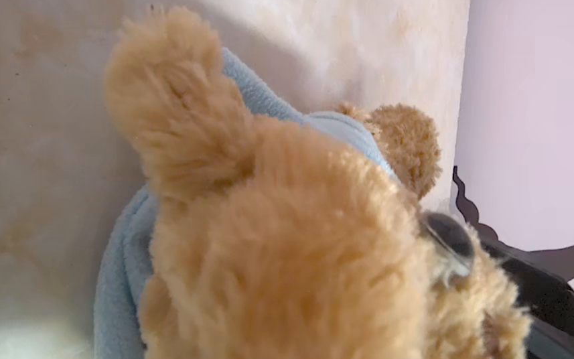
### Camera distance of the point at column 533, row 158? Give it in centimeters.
70.8

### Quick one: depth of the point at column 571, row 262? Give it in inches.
26.5

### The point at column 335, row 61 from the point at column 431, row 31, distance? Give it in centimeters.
26.5

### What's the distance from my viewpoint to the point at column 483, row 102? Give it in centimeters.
75.2

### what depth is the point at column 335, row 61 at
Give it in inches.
12.4

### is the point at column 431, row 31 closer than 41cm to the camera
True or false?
False

